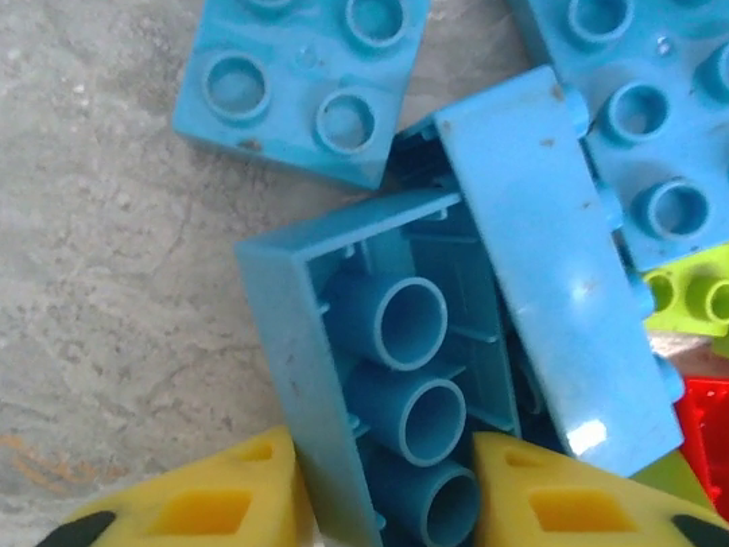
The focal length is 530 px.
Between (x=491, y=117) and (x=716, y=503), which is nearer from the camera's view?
(x=491, y=117)

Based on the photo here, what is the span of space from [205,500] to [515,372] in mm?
49

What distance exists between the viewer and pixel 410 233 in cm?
8.6

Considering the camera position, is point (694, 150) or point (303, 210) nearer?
point (694, 150)

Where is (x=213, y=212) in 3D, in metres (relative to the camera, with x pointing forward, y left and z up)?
(0.096, 0.027, 0.011)

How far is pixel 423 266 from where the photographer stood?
0.085 metres

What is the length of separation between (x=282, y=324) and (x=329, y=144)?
0.087ft

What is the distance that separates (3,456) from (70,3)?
0.255ft

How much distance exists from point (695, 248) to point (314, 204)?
0.064m

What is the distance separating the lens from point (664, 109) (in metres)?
0.077

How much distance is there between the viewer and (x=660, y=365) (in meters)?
0.085

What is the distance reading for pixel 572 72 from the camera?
83 millimetres

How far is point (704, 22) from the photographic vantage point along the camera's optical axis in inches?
3.05

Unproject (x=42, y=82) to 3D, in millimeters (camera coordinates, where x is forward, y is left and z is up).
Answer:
(88, 53, 32)

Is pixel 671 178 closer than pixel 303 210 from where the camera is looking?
Yes

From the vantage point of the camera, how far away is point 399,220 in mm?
69

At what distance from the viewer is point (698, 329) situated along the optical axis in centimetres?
10.7
